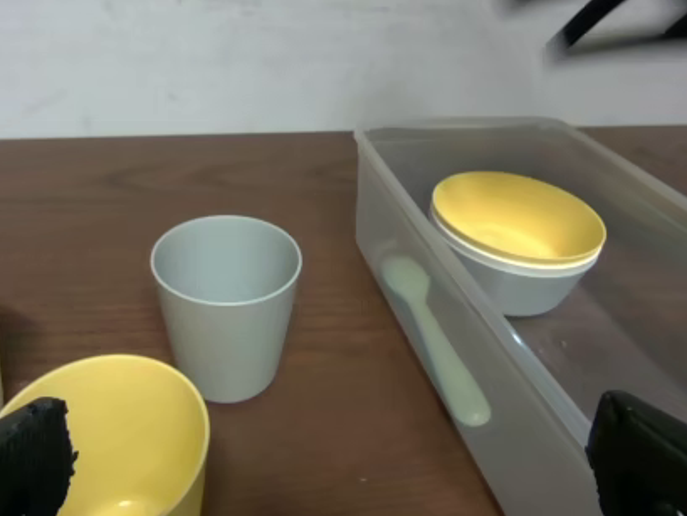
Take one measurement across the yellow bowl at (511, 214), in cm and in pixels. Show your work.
True size ≈ 11.7 cm
Opposite edges: (434, 198), (603, 241)
Apparent size = √((603 - 434)² + (241 - 198)²) = 174 px
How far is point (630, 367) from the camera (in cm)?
35.2
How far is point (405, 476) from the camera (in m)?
0.277
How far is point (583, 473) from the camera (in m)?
0.189
